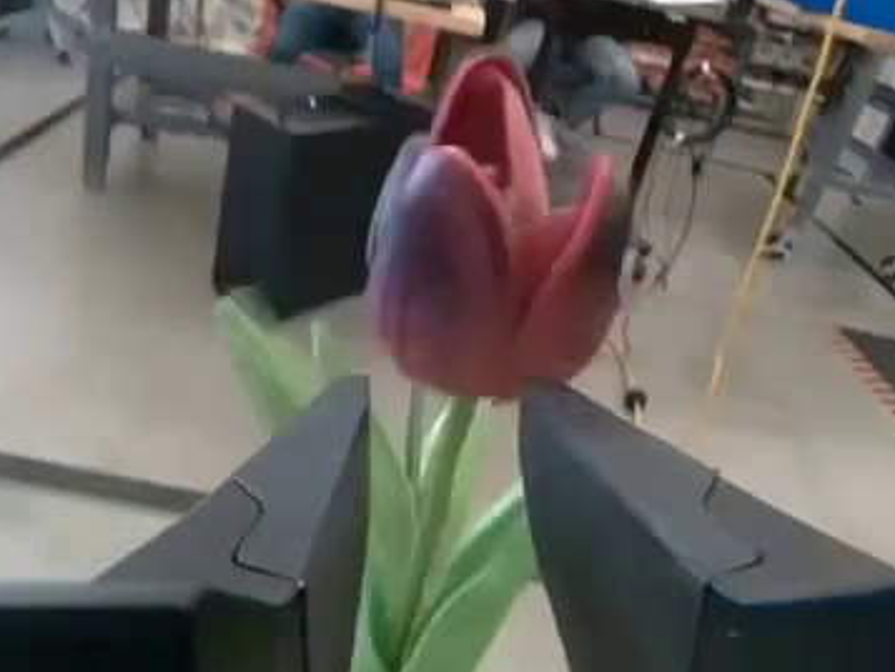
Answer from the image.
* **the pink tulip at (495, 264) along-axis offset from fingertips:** 0.009 m
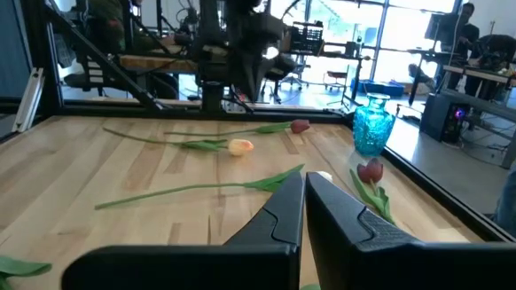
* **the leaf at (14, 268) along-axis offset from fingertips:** 0.115 m
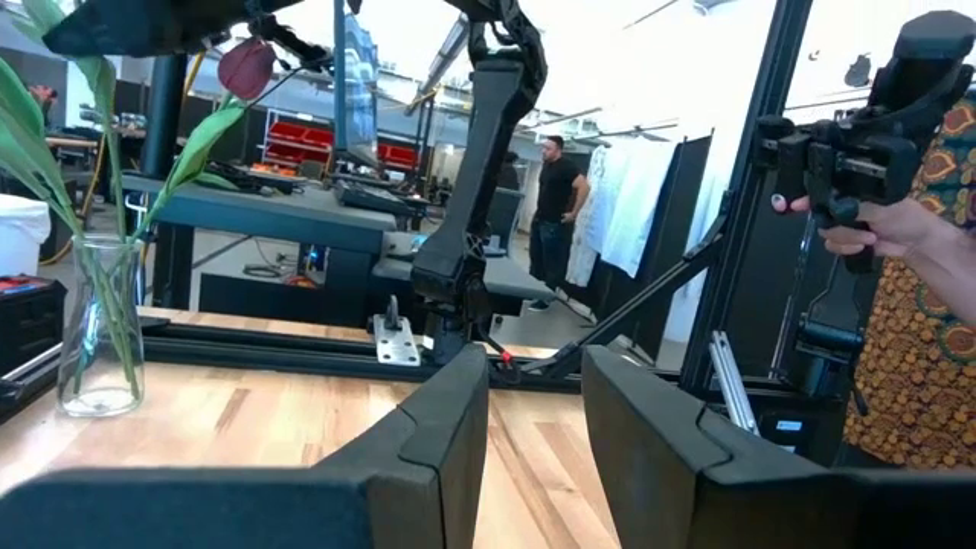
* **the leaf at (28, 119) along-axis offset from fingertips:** 0.259 m
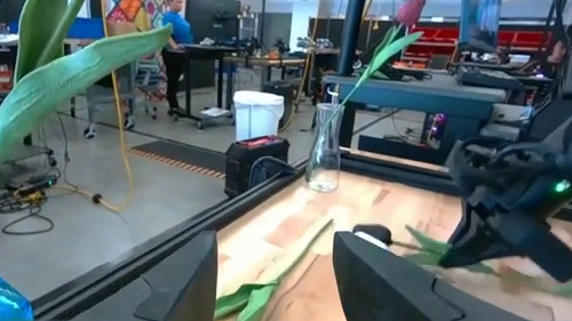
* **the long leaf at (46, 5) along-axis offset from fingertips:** 0.076 m
